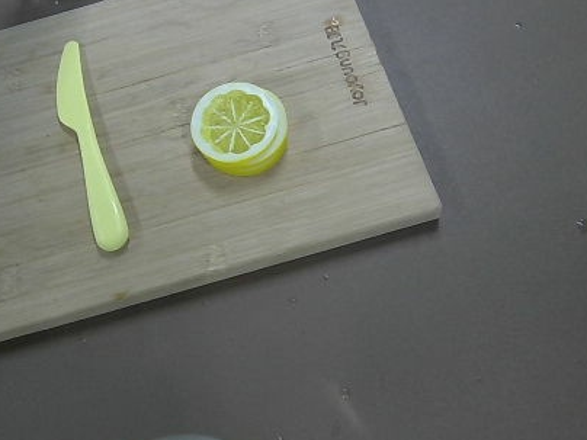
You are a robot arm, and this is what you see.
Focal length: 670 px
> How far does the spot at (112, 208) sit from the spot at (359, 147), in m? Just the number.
0.165
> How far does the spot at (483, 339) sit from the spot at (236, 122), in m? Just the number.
0.199
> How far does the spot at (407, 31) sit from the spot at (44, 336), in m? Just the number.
0.329
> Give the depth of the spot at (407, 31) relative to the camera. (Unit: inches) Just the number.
19.4
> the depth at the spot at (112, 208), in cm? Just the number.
42.6
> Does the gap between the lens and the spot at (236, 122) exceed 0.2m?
yes
